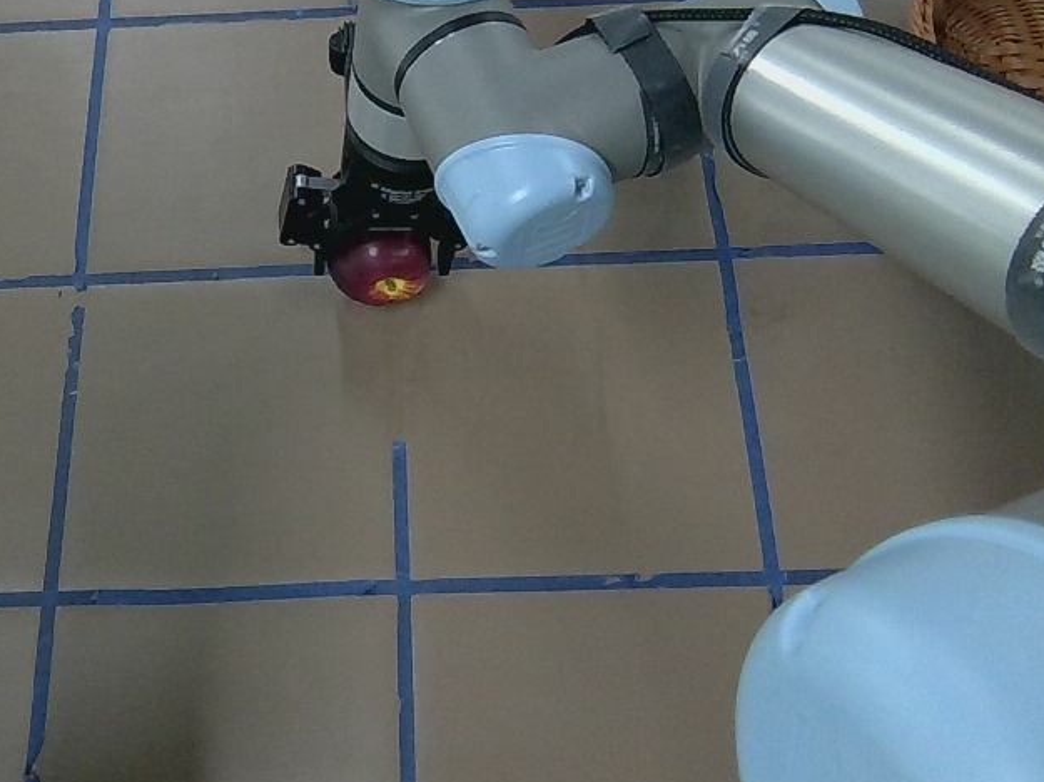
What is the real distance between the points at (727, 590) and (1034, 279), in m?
0.451
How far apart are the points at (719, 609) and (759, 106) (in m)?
0.393
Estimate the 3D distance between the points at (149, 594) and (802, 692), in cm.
61.5
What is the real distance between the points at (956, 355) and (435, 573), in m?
0.403
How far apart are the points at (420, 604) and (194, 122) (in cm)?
42.1
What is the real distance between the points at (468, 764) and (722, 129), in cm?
43.3
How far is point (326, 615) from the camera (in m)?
0.779
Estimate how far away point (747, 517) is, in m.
0.797
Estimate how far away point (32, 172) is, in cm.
94.1
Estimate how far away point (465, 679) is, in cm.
76.1
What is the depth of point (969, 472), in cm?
79.9
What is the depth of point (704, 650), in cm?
75.9
